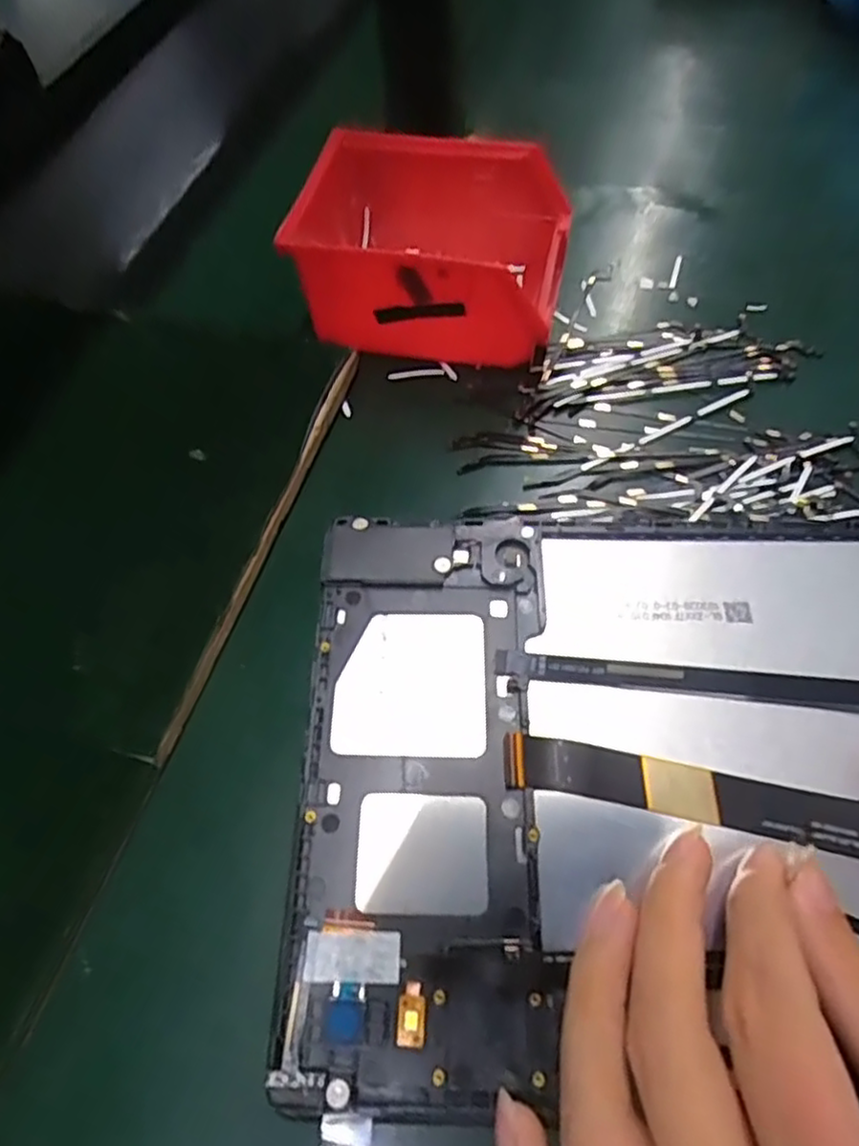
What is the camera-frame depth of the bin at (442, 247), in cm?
38.1
